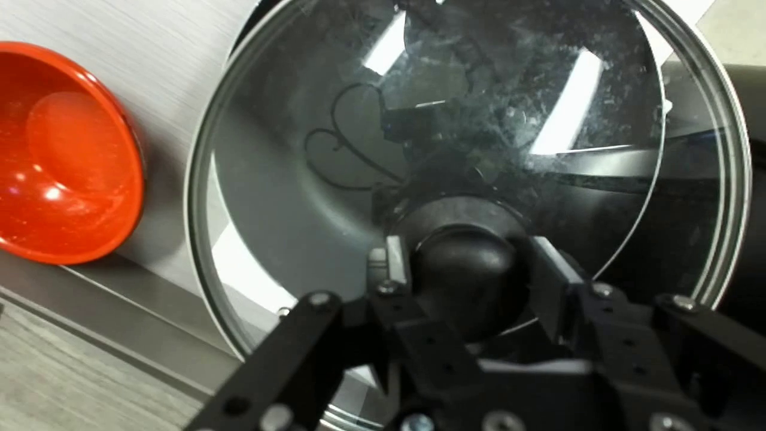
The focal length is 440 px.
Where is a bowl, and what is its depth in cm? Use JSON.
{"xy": [69, 158], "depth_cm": 36.4}
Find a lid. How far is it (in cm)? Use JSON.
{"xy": [455, 150], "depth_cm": 17.4}
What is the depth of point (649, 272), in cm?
19.0
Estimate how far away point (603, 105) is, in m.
0.17
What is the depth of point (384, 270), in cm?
14.5
